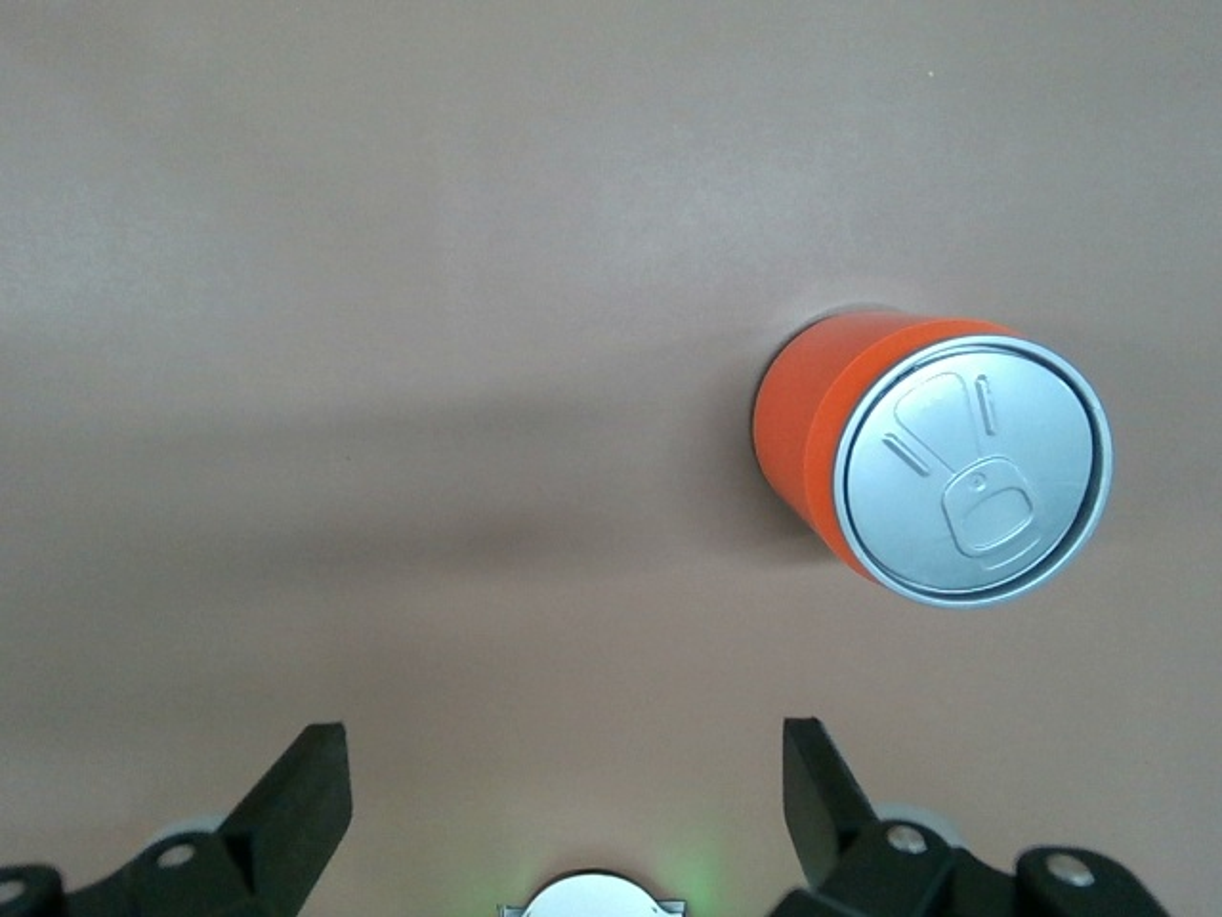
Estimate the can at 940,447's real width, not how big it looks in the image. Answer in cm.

16.4 cm.

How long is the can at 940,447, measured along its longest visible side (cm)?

24.4 cm.

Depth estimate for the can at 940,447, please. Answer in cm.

42.4 cm.

